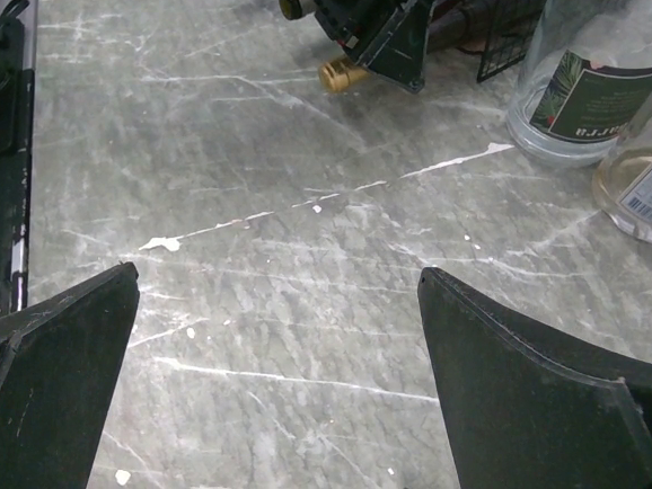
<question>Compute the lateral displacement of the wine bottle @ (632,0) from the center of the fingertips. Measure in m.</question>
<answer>0.211 meters to the right.</answer>
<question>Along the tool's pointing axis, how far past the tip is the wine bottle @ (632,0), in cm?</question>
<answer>21.1 centimeters.</answer>
